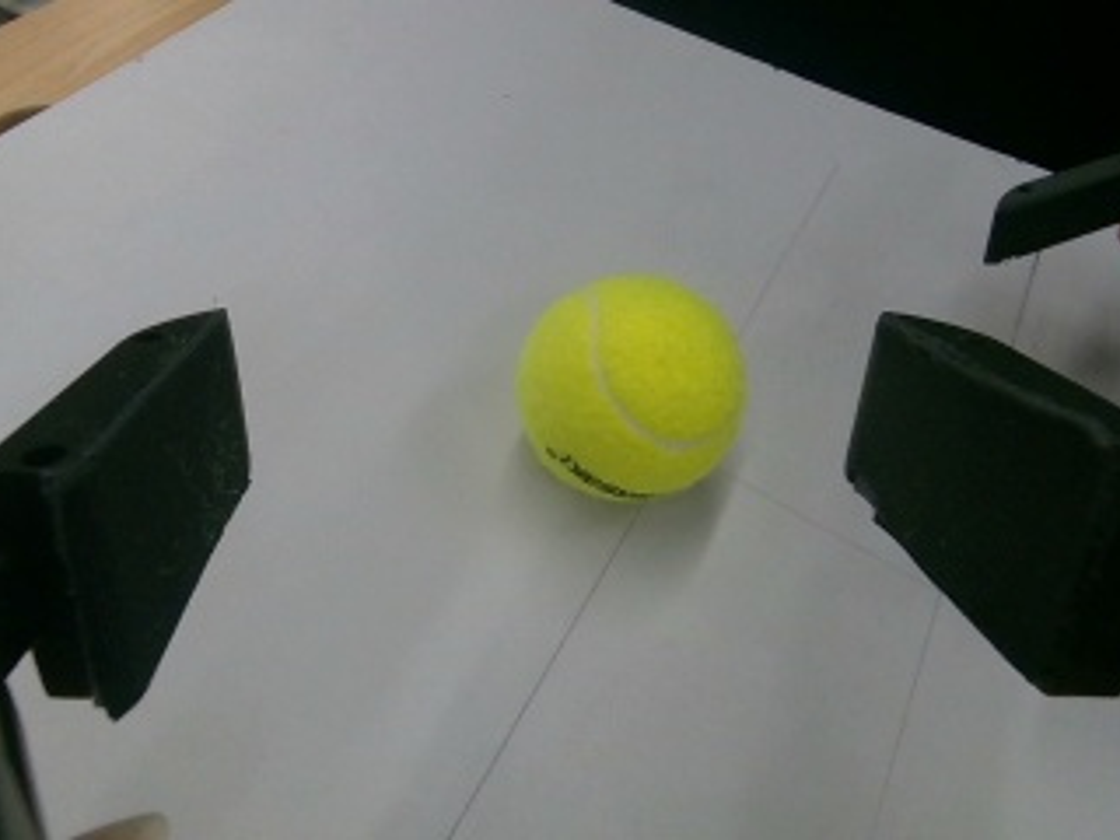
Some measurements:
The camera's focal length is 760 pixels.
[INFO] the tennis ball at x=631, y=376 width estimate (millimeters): 64
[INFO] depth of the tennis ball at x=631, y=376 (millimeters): 196
